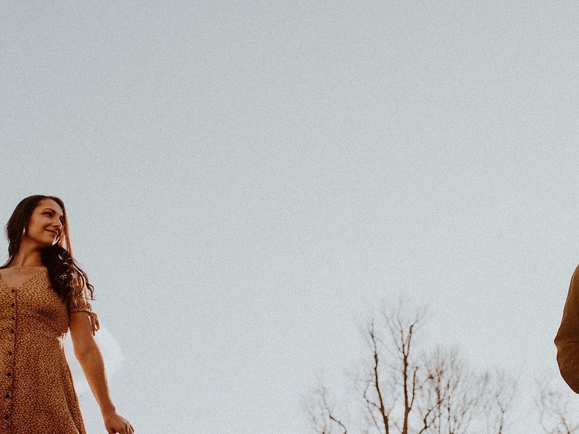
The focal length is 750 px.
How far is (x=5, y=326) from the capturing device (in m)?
3.55

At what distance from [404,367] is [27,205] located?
23608mm

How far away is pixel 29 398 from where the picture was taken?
338 centimetres

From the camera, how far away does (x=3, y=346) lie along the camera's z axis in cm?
351

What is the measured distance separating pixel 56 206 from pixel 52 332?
71 centimetres

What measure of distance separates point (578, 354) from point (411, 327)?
23815 mm

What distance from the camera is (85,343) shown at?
3.63 meters

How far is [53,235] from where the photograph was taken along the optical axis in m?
3.89

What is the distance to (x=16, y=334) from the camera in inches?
139

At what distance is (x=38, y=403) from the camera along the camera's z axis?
11.1 ft

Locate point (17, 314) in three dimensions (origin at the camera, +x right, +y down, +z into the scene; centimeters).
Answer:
(-126, 45, 357)

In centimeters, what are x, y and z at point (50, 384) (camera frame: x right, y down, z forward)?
(-107, 75, 344)

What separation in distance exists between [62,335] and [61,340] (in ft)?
0.07

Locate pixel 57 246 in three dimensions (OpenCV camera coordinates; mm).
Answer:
(-1179, 147, 3891)

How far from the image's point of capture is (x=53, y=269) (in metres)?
3.72

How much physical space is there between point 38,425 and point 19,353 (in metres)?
0.35

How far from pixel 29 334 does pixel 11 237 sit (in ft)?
2.12

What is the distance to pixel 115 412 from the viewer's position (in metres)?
3.46
